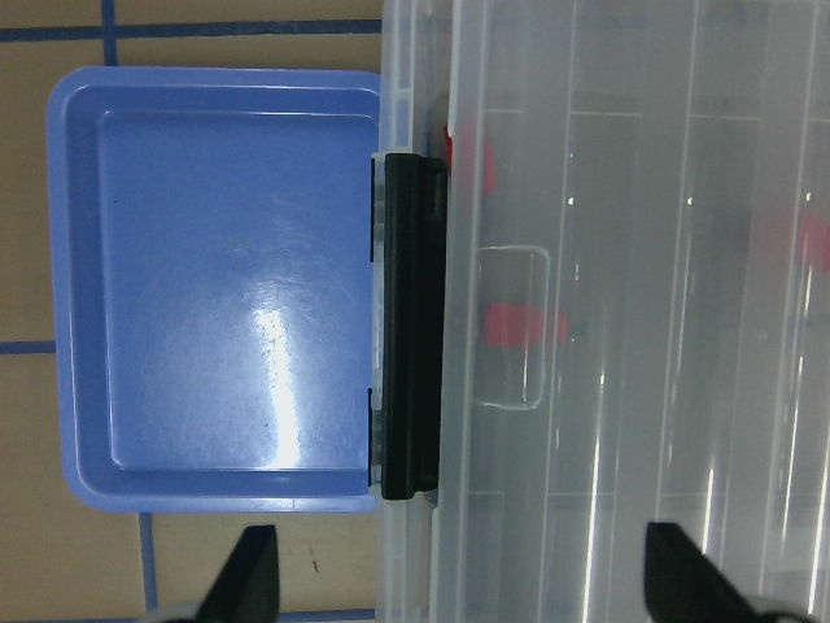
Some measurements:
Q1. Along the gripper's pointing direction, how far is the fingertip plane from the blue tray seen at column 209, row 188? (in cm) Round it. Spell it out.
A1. thirty-two centimetres

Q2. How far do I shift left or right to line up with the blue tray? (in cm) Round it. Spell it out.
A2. left: seventeen centimetres

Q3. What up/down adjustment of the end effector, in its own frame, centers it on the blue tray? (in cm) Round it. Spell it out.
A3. up: twelve centimetres

